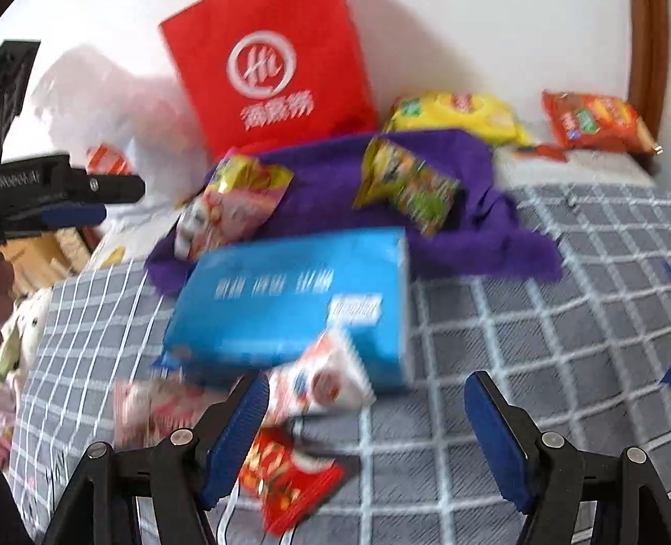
<question>farther from camera: the grey checked bedcover seen at (x=541, y=332) or the red foil snack packet seen at (x=288, y=482)?</question>
<answer>The grey checked bedcover.</answer>
<question>farther from camera: pixel (x=500, y=168) or pixel (x=399, y=478)?</question>
<answer>Pixel (x=500, y=168).</answer>
<question>farther from camera: pixel (x=315, y=154) or the blue cardboard box seen at (x=293, y=301)?</question>
<answer>Pixel (x=315, y=154).</answer>
<question>farther from camera: pixel (x=403, y=443) or pixel (x=555, y=441)?</question>
<answer>Pixel (x=403, y=443).</answer>
<question>Please report the distance between the lens and pixel (x=497, y=366). Give it in inches.</question>
<answer>About 6.8 in.</answer>
<question>Range to pixel (x=247, y=322) in inches?</question>
<answer>About 6.9 in.</answer>
